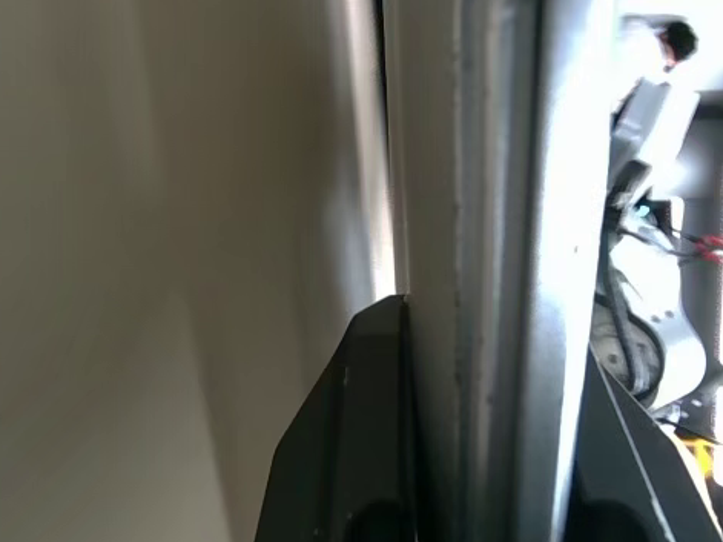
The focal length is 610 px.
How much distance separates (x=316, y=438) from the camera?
6.7cm

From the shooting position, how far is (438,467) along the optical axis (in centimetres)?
6.3

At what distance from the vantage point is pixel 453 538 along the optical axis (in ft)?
0.206

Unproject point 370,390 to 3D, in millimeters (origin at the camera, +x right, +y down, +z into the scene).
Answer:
(1, 14, 69)

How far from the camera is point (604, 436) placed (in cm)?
6.6

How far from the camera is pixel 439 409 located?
0.062 meters

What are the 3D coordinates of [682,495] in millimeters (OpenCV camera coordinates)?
(33, 23, 61)

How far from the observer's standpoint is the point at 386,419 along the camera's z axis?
0.066m

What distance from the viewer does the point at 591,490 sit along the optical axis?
6.0 cm

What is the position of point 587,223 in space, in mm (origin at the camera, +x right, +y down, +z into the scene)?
(21, -4, 56)

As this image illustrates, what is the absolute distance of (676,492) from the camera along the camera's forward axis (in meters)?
0.061

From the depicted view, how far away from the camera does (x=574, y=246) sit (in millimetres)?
56
